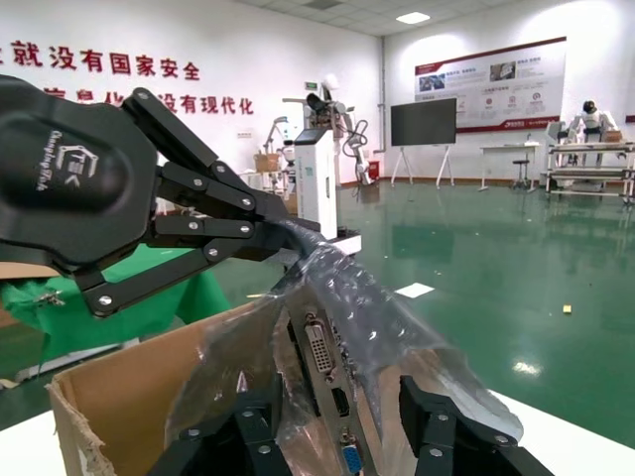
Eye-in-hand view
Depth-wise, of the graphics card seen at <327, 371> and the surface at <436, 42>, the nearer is the graphics card seen at <327, 371>.
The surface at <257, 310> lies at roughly 181 millimetres from the camera.
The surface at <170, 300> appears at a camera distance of 1164 millimetres.
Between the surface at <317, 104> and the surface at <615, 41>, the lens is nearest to the surface at <317, 104>.
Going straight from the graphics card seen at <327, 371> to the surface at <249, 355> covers 39 millimetres.
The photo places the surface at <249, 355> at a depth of 181 millimetres.
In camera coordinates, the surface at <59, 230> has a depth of 150 millimetres.
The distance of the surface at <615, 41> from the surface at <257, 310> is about 6936 millimetres.
